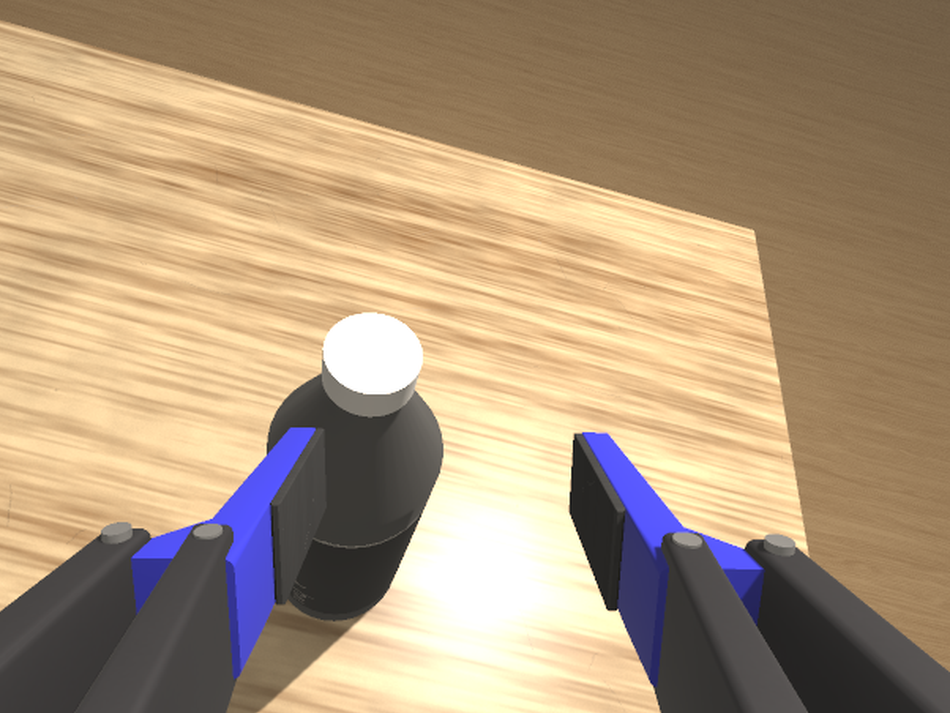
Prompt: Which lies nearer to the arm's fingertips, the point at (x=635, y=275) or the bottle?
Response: bottle

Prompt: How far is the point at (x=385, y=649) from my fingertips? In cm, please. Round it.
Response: 20

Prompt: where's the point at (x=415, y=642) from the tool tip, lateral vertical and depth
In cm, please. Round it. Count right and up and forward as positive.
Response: (-2, -15, 14)

